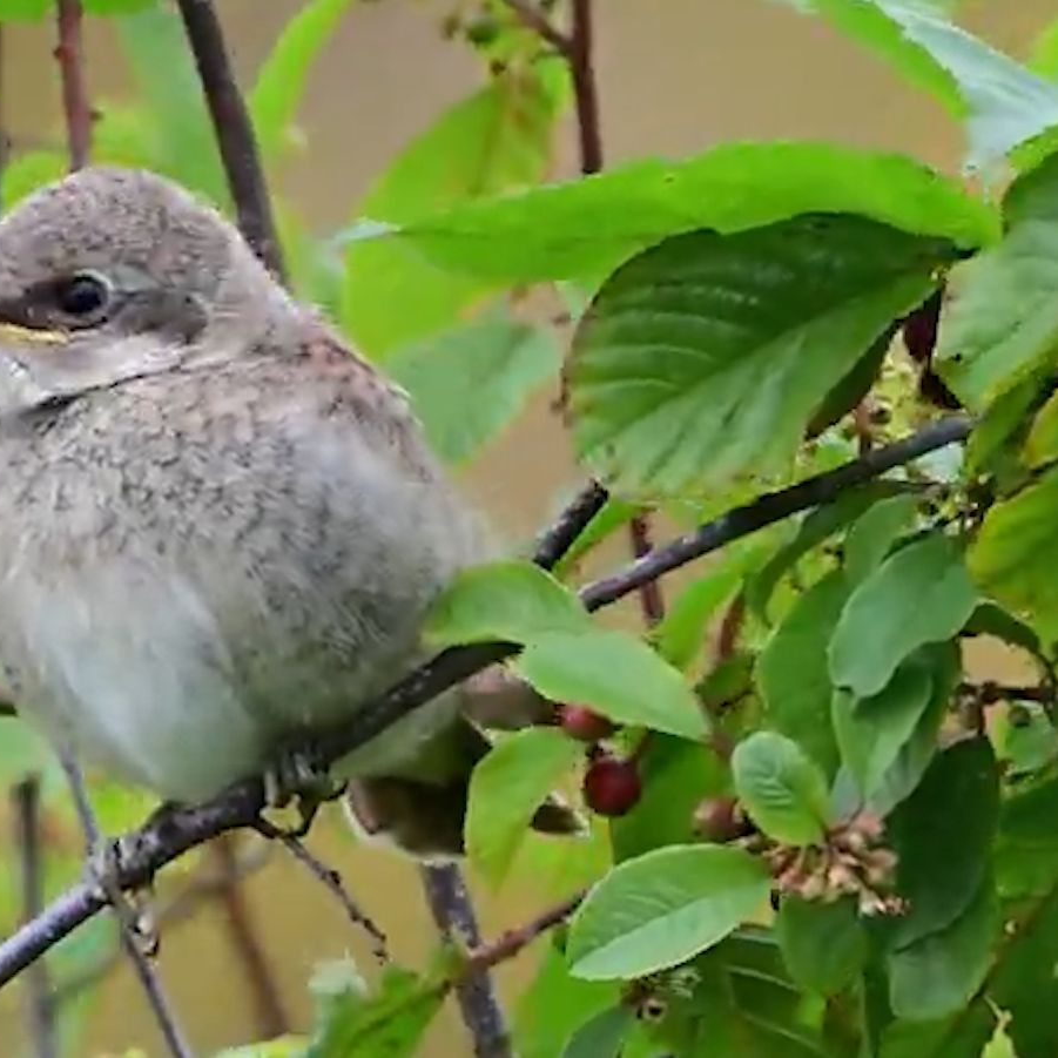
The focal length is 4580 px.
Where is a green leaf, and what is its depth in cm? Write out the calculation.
Position in the image: (686, 203)
Edges: (361, 234), (985, 203)
Apparent size = √((985 − 361)² + (234 − 203)²) = 625 px
Actual size ≈ 6.3 cm
Distance = focal length × actual size ÷ apparent size = 4580 × 6.3 ÷ 625 = 46.2 cm
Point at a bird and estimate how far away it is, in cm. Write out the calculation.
Position in the image: (190, 507)
Edges: (2, 217), (425, 858)
Apparent size = √((425 − 2)² + (858 − 217)²) = 768 px
Actual size ≈ 9.9 cm
Distance = focal length × actual size ÷ apparent size = 4580 × 9.9 ÷ 768 = 59.0 cm
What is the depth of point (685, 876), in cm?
45.8
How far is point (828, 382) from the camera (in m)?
0.47
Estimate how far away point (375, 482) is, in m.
0.58
